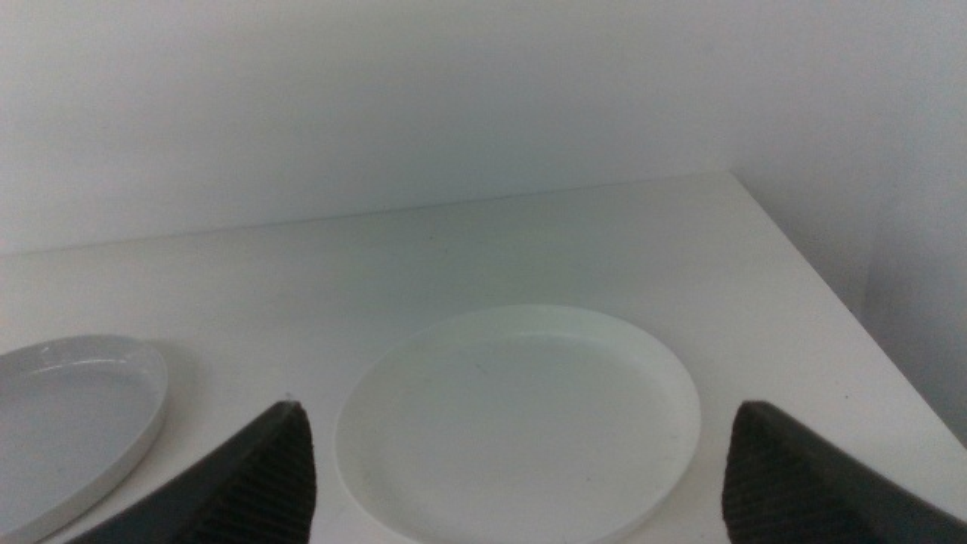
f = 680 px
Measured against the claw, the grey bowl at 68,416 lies left.
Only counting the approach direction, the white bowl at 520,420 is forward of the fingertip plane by 21.4 centimeters.
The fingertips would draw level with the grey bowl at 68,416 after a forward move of 26.0 centimeters.
